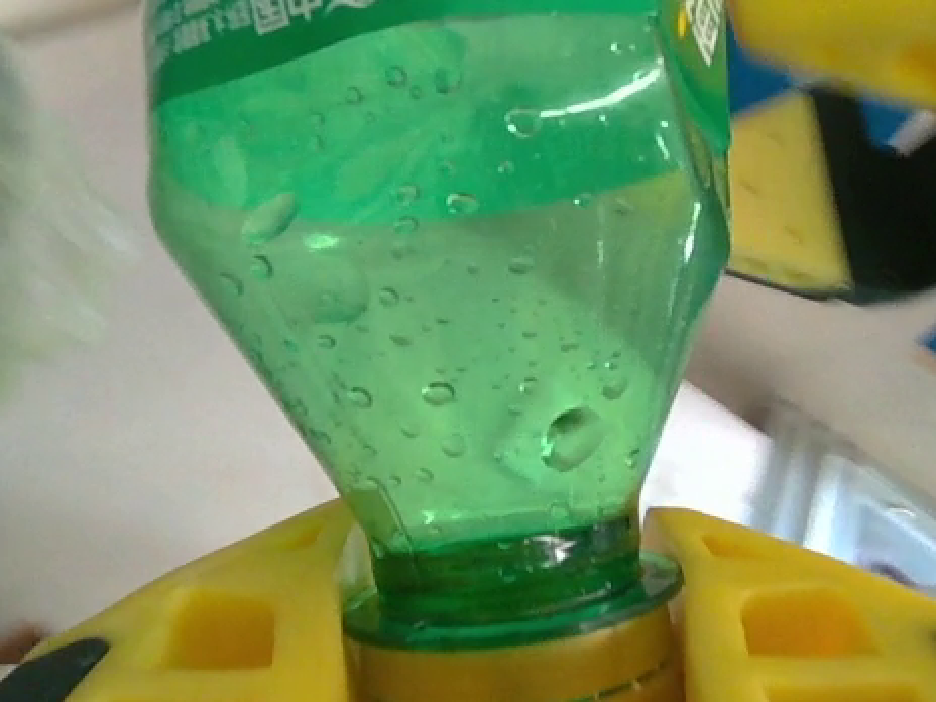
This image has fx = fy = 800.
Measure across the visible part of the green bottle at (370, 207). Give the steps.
Actual span ≈ 4.9 cm
Opposite edges: (155, 213), (719, 198)
Span in the image = √((719 − 155)² + (213 − 198)²) = 564 px
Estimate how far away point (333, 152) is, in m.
0.062
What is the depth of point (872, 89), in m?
0.125
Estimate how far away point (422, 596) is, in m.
0.069
